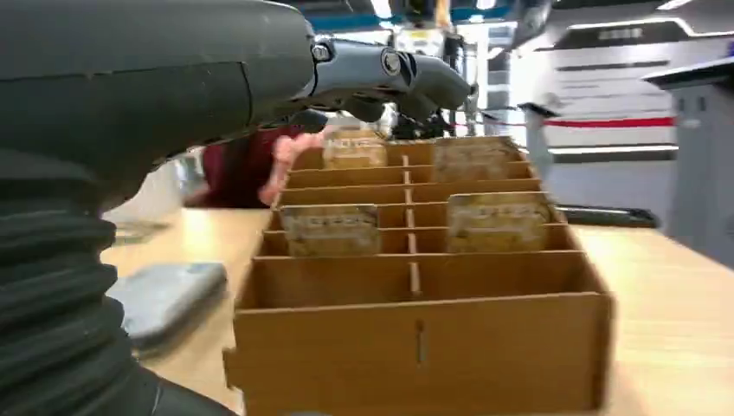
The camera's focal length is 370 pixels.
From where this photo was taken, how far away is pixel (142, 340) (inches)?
The estimated depth of pixel (142, 340) from the camera is 11 in.
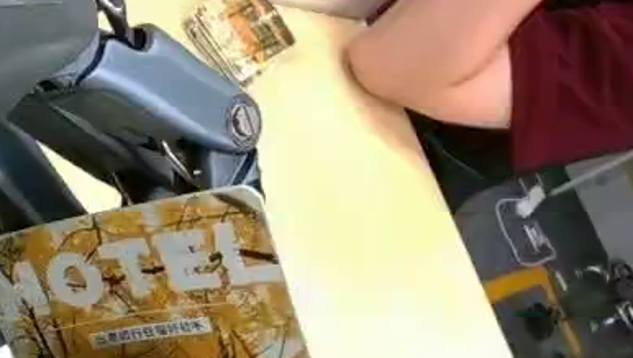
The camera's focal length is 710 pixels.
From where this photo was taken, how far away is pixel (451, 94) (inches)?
The estimated depth of pixel (451, 94) from the camera is 24 in.
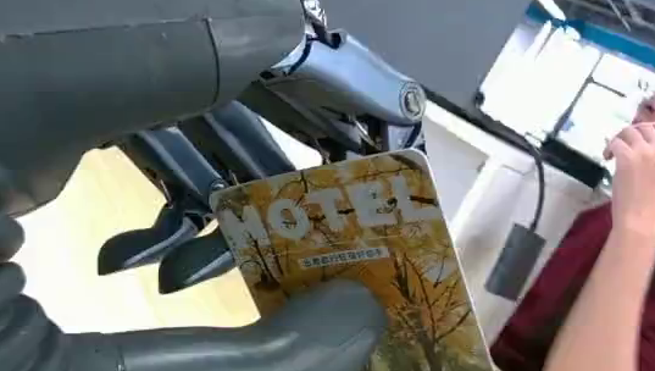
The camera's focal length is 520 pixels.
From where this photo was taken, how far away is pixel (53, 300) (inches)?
The estimated depth of pixel (53, 300) from the camera is 17 in.
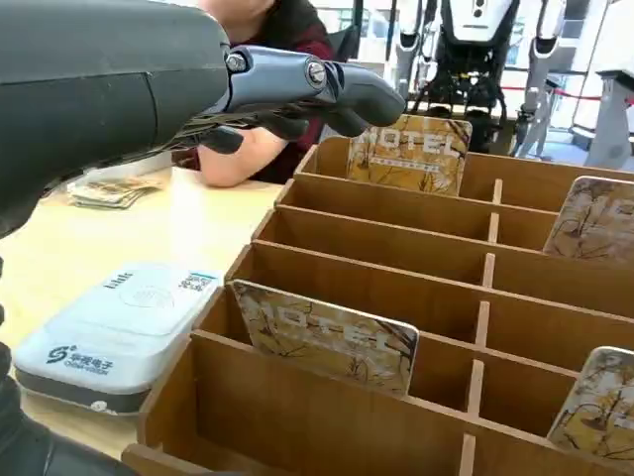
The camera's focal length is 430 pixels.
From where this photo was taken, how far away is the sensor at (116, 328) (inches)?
The estimated depth of the sensor at (116, 328) from the camera is 10 in.
